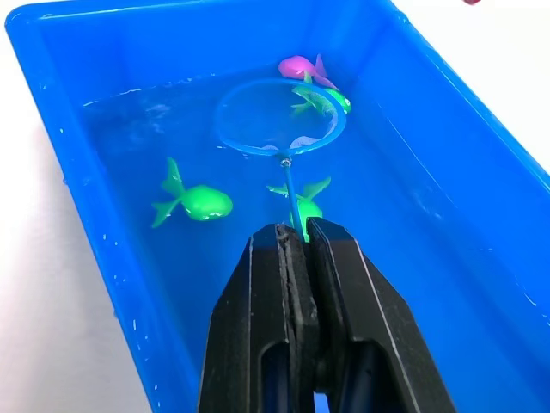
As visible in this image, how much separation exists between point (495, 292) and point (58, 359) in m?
0.23

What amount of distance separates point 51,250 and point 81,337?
0.05m

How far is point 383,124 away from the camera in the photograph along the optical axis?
0.23 metres

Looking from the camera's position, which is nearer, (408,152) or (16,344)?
(16,344)

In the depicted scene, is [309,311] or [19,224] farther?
[19,224]

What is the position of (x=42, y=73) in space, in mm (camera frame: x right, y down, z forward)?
(-93, -52, 132)

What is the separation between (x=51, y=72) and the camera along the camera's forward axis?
134mm

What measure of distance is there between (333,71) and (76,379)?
232 millimetres

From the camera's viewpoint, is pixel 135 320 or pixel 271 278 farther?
pixel 135 320

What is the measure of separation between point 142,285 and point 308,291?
69 millimetres

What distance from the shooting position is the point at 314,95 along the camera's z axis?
0.581 feet

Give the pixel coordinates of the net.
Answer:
(280,115)

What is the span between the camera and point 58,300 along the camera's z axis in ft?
0.50

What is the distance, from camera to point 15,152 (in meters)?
0.18

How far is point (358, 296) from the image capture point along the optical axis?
0.06 m

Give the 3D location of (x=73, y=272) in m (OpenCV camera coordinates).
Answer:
(-0.096, 0.032, 0.159)

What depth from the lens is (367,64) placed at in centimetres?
22.5

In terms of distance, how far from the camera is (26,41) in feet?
0.45
